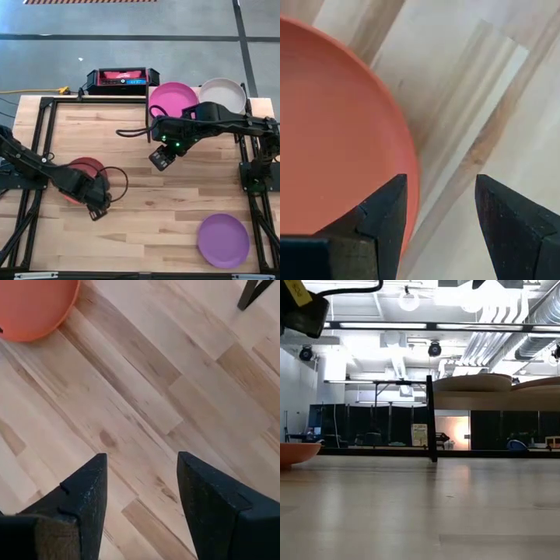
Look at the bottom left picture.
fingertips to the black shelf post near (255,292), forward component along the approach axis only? 28.1 cm
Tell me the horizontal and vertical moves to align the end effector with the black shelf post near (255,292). 17.2 cm right, then 10.0 cm up
